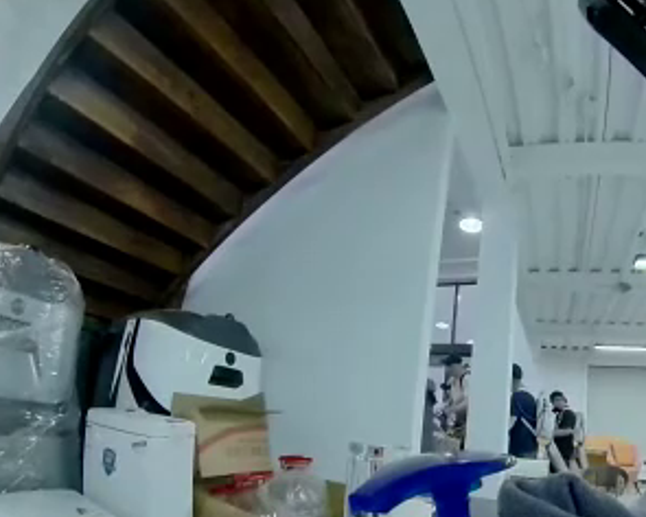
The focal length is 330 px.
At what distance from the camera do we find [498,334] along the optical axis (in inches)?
70.90

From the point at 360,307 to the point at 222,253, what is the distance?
1165 millimetres

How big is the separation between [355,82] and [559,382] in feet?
14.15

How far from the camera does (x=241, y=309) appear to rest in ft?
6.23

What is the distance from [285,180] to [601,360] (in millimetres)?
4451

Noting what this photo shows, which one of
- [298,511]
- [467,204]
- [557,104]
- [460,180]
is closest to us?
[298,511]

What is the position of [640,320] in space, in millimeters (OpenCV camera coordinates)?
(4053, 520, 2987)

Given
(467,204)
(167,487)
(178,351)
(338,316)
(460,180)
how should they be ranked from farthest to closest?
1. (467,204)
2. (460,180)
3. (338,316)
4. (178,351)
5. (167,487)

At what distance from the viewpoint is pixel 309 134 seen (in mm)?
1914

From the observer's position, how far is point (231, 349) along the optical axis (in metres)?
1.37

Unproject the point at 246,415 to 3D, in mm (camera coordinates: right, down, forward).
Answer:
(-294, 514, 1119)

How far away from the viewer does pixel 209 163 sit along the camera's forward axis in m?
1.93

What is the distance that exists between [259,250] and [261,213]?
0.27m

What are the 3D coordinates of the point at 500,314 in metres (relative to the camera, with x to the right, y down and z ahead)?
(1.081, 0.304, 1.855)

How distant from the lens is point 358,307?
1.45 metres

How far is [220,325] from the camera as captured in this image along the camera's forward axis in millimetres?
1393

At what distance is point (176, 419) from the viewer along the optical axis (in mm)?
907

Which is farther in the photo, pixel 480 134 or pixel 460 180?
pixel 460 180

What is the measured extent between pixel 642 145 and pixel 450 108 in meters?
1.26

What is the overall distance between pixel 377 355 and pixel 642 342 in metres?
4.04

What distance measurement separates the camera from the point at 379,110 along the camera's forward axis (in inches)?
71.02

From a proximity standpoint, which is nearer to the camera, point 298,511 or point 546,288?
point 298,511
